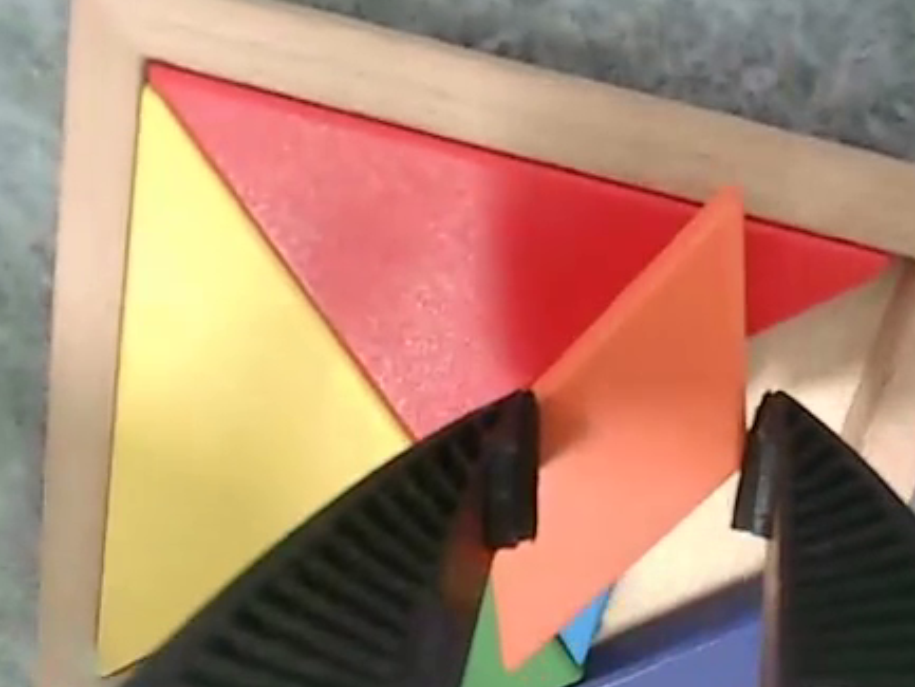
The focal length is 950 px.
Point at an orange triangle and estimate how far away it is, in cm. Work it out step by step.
Position in the image: (641, 385)
Edges: (553, 365), (697, 504)
Span in pixels = sqrt((697 - 553)**2 + (504 - 365)**2) = 200 px
Physical span ~ 2.5 cm
Distance = focal length * physical span / span in pixels = 950 * 2.5 / 200 = 11.9 cm
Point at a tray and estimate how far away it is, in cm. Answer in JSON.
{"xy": [531, 104], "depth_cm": 11.3}
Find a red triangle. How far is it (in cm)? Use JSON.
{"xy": [404, 250], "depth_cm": 12.0}
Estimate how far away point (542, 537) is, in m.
0.124
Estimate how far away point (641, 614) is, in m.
0.146
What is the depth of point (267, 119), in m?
0.115
